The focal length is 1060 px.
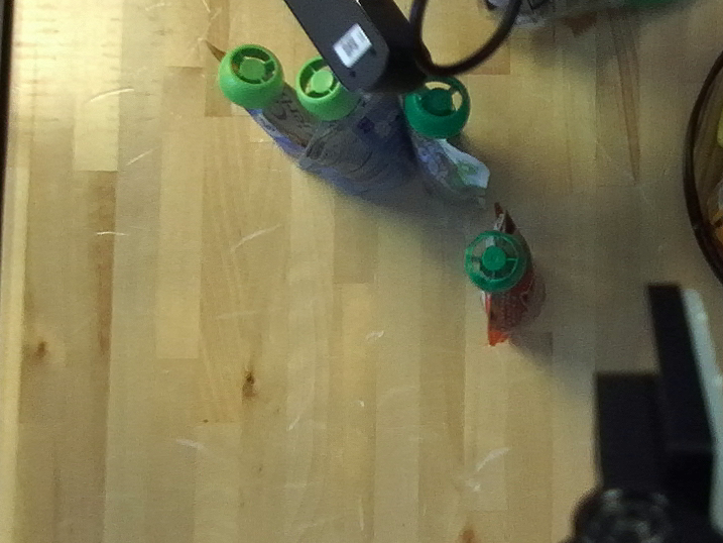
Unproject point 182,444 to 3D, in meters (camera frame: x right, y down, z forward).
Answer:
(-0.110, 0.110, 0.704)

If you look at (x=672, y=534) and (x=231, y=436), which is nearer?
(x=672, y=534)

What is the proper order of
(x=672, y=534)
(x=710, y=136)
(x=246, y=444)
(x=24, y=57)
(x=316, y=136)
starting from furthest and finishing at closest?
(x=24, y=57)
(x=246, y=444)
(x=710, y=136)
(x=316, y=136)
(x=672, y=534)

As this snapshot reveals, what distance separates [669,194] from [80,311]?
38.6 centimetres

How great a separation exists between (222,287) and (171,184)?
0.075 m

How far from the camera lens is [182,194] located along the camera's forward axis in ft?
2.367

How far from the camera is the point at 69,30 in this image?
74.7 centimetres

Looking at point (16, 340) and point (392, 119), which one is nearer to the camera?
point (392, 119)

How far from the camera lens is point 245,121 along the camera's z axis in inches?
28.31

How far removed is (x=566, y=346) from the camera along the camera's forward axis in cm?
66.5

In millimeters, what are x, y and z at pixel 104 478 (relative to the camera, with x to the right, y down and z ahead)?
(-158, 132, 710)

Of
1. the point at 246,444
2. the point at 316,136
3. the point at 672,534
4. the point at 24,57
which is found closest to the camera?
the point at 672,534

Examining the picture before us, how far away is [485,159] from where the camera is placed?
68.8cm

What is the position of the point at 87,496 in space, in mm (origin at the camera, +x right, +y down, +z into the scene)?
(-169, 143, 711)

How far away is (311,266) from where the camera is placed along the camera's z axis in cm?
70.1

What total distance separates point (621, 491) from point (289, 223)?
59.7cm

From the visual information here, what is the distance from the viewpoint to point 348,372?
68.9 cm

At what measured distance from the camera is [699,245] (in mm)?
653

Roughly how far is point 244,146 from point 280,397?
16.4 cm

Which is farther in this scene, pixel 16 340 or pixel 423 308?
pixel 16 340

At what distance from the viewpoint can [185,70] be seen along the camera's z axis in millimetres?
730

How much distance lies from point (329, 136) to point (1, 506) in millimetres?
331

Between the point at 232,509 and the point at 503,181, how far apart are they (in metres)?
0.271
